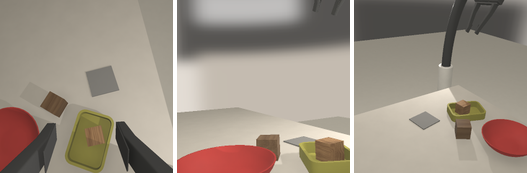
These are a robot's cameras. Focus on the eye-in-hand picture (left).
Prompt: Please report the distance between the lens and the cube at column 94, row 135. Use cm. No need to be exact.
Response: Its depth is about 38 centimetres.

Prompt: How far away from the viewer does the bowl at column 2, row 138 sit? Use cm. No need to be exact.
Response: Close to 44 centimetres.

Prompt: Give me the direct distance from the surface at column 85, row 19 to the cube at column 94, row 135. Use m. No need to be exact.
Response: Estimated: 0.41 metres.

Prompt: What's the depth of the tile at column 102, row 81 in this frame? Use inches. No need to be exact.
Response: Depth: 19 inches.

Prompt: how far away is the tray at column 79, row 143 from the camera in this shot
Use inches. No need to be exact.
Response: 17 inches or so.

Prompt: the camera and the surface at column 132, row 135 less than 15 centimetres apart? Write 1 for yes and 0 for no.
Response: 1

